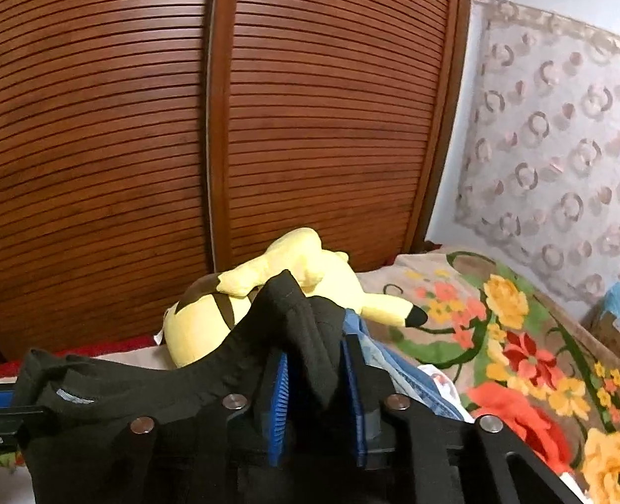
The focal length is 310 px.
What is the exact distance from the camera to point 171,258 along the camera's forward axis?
79.7 cm

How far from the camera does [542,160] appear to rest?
1.32 metres

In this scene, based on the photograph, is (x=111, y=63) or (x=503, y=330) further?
(x=503, y=330)

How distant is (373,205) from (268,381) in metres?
1.01

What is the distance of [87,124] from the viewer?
1.694ft

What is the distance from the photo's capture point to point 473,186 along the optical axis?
1796mm

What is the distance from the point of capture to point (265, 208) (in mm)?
847

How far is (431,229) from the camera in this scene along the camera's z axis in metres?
2.01

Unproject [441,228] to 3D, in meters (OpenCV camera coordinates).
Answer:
(0.918, -0.174, 2.027)

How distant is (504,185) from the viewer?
1590mm

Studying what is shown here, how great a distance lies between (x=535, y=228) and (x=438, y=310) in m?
1.22

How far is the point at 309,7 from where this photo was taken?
591 mm

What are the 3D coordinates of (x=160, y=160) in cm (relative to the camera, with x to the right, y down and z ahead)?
(-36.1, -22.4, 66.1)

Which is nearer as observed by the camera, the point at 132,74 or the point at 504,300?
the point at 132,74

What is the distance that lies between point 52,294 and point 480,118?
2.27 m

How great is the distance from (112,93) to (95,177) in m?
0.20

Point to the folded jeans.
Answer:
[410, 377]

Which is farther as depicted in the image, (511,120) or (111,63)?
(511,120)
